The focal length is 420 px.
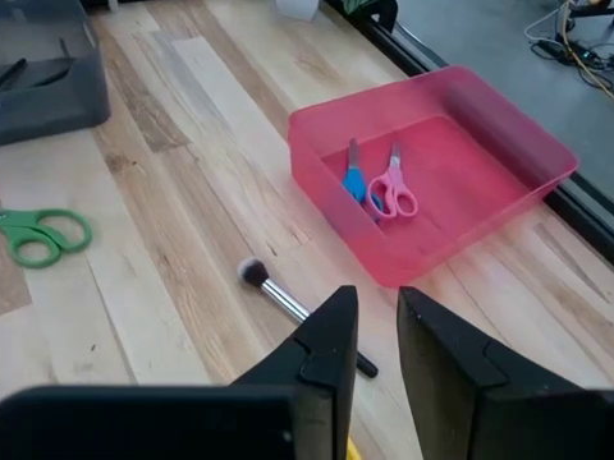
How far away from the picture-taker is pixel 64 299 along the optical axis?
1.088 ft

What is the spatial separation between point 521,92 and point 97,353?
2.57 meters

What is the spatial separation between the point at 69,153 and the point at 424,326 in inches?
17.00

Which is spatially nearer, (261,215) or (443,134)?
(261,215)

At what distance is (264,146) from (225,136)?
43 millimetres

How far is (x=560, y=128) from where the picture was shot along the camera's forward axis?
213.4cm

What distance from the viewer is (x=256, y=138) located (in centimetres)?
46.6

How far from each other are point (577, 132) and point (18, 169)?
2.50m

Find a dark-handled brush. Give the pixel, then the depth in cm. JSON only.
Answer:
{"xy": [294, 307], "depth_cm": 34.4}

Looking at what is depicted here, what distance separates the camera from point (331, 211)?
38.8cm

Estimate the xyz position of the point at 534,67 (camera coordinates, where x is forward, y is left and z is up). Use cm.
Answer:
(247.1, -141.3, 101.5)

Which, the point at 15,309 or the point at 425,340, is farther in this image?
the point at 15,309

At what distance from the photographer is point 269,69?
1.790 ft

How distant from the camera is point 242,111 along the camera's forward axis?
1.604 feet

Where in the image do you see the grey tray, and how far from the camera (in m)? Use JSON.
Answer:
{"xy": [7, 77], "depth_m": 0.463}

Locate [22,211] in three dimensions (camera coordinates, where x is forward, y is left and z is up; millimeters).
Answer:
(369, 240, 16)

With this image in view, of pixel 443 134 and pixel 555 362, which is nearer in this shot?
pixel 555 362

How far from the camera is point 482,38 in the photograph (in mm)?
2588

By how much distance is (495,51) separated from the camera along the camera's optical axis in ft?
8.24
